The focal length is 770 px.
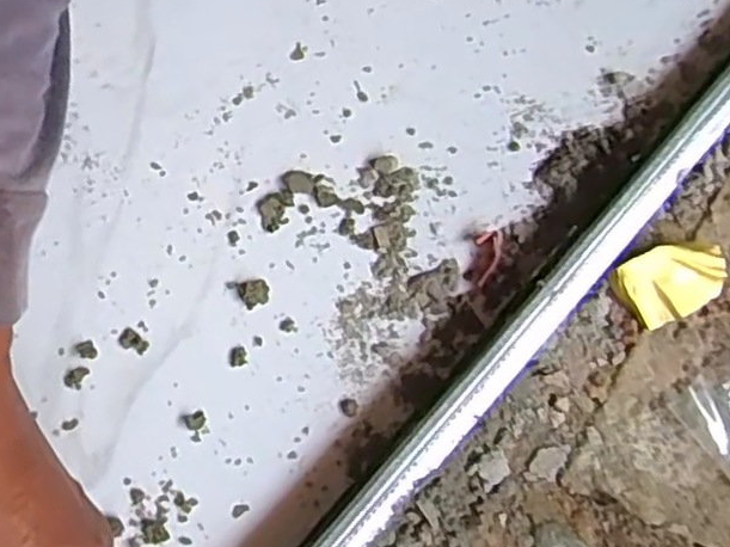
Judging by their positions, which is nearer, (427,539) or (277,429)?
(277,429)

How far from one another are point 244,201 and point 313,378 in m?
0.089

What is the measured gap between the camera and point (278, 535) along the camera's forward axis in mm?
338

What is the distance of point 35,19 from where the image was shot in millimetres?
216

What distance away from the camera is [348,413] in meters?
0.352

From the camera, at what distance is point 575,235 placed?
0.374 metres

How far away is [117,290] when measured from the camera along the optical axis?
13.79 inches

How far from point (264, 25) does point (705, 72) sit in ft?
0.722

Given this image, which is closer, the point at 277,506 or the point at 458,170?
the point at 277,506

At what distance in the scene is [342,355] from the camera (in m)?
0.357

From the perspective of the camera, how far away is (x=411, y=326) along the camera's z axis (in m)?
0.362

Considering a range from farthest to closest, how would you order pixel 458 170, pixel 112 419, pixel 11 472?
1. pixel 458 170
2. pixel 112 419
3. pixel 11 472

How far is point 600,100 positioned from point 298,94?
15.0cm

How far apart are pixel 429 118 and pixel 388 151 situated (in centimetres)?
2.6

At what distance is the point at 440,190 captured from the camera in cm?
37.7

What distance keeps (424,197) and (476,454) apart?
0.132m

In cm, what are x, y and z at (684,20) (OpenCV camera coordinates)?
(16.0, -13.0, 40.8)

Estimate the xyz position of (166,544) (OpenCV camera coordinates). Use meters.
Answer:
(-0.086, 0.116, 0.331)

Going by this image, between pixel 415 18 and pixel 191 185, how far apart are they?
0.145 metres

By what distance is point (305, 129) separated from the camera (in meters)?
0.376

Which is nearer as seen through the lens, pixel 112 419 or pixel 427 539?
pixel 112 419

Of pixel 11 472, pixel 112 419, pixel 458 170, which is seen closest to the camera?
pixel 11 472

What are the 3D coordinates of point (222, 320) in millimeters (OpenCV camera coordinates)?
(-66, 22, 353)
